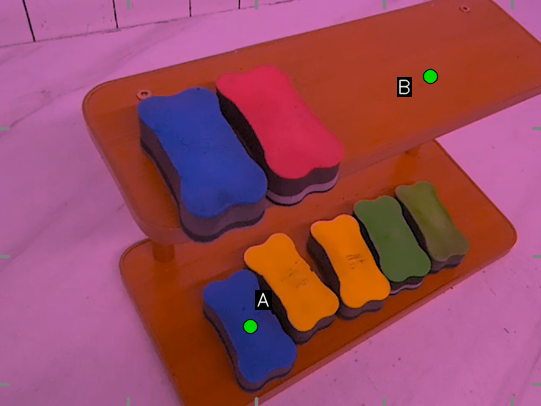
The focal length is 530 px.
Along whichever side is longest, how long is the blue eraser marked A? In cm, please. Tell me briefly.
About 6.8 cm, I think.

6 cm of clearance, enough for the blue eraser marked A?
Yes.

